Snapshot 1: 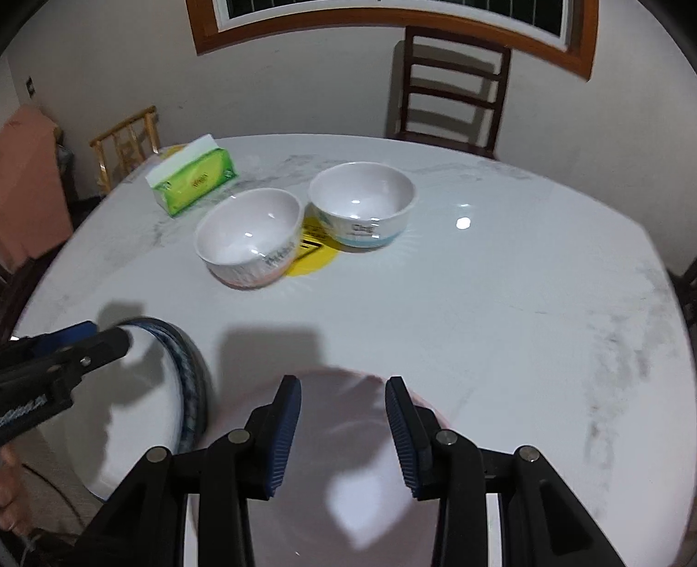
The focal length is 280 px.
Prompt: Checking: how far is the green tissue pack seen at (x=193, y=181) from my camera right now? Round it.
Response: Approx. 38 cm

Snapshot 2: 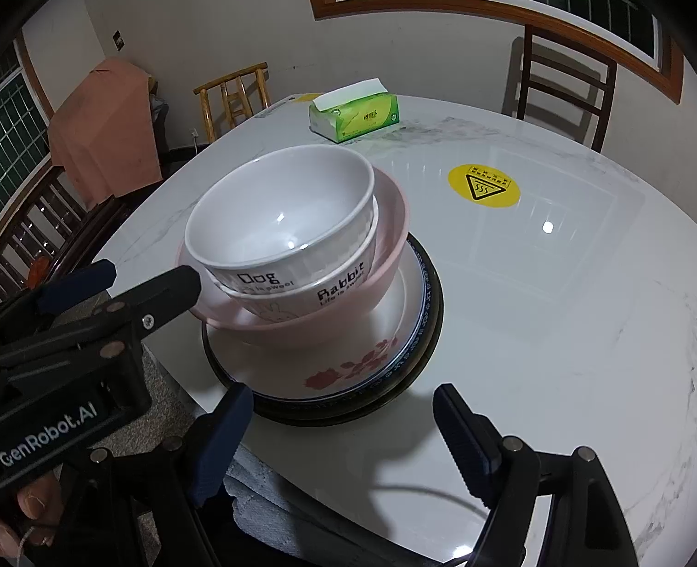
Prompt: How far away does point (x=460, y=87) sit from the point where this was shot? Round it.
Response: Approx. 87 cm

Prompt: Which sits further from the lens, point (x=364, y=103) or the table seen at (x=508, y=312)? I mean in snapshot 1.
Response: Point (x=364, y=103)

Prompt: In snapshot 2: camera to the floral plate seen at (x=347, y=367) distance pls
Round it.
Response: Approx. 19 cm

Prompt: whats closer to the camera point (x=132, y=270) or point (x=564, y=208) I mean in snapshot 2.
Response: Point (x=564, y=208)

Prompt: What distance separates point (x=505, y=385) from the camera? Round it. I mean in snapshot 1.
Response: Approx. 21 cm

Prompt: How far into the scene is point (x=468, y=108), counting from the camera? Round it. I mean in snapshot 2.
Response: Approx. 49 cm

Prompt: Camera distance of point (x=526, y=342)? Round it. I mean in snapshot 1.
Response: Approx. 24 cm

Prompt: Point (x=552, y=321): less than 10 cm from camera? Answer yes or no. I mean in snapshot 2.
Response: No

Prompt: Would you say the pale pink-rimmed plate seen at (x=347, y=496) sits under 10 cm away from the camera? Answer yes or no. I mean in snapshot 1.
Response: No

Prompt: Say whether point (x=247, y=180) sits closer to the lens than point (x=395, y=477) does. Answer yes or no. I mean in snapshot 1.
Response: No

